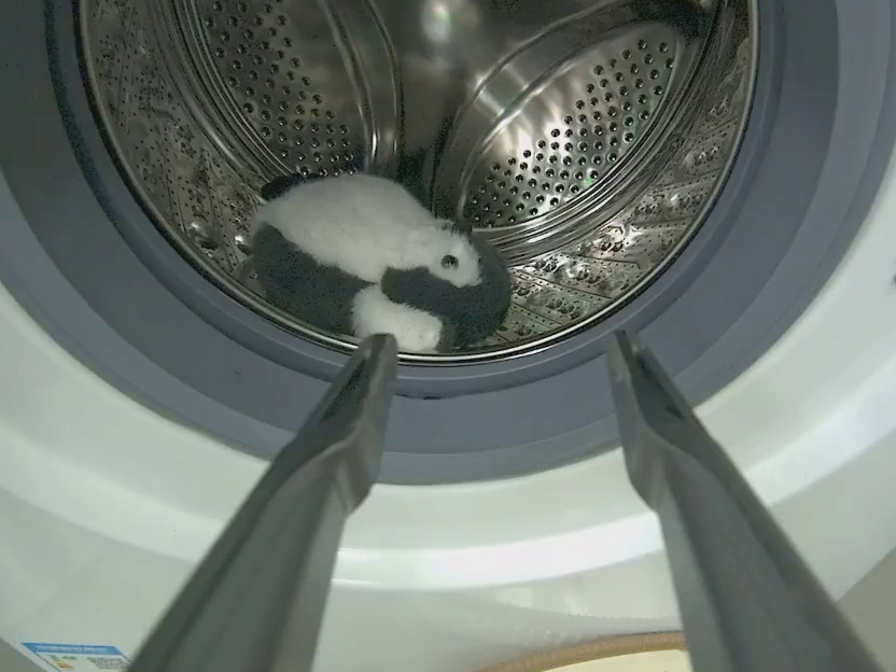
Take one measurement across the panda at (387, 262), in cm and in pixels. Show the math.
Real size ≈ 20.7 cm
Endpoints: (249, 227), (511, 294)
Apparent size = √((511 - 249)² + (294 - 227)²) = 270 px
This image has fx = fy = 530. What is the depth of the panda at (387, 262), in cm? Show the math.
Distance from the camera = focal length × real size / apparent size = 530 × 20.7 / 270 = 40.6 cm
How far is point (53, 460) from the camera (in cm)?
25.7
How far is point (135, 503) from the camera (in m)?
0.278
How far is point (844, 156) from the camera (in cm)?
18.1
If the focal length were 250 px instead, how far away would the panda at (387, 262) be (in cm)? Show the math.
Distance from the camera = focal length × real size / apparent size = 250 × 20.7 / 270 = 19.2 cm
